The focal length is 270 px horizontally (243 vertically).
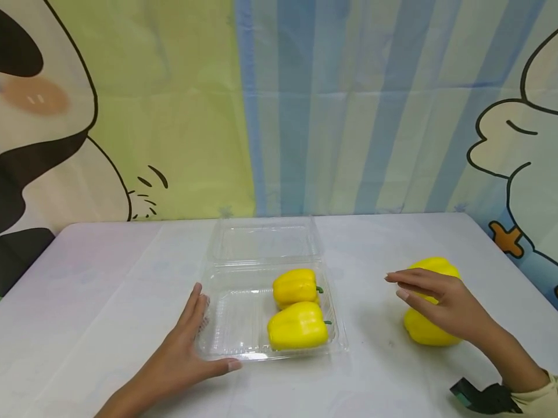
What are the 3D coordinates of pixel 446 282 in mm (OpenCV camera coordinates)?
(218, 107, 342)

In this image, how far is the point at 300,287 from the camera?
43.6 cm

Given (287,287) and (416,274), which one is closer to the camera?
(416,274)

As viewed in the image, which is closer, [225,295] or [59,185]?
[225,295]

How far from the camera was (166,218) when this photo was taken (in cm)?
66.5

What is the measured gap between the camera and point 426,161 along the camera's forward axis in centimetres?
59.7

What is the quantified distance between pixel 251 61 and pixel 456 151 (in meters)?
0.480

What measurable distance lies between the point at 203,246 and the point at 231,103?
32.3 centimetres

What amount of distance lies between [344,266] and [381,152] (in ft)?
0.913

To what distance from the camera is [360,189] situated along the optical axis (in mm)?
633

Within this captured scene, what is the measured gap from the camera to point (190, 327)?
37.5 cm

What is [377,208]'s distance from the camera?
2.220ft

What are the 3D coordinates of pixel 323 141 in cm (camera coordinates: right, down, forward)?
(8.8, -14.8, 53.2)

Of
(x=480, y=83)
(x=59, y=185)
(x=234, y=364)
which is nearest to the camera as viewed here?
(x=234, y=364)

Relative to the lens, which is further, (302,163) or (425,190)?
(425,190)

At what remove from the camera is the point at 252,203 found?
655 mm

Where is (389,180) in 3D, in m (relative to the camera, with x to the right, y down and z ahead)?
(0.258, -0.075, 0.621)

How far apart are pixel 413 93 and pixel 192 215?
1.821ft

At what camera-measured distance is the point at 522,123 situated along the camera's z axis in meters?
0.525

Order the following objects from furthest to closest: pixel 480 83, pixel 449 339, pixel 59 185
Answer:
pixel 59 185
pixel 480 83
pixel 449 339

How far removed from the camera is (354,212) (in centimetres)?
67.8

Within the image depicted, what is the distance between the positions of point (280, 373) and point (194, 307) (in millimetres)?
163

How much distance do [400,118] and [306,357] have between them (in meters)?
0.503
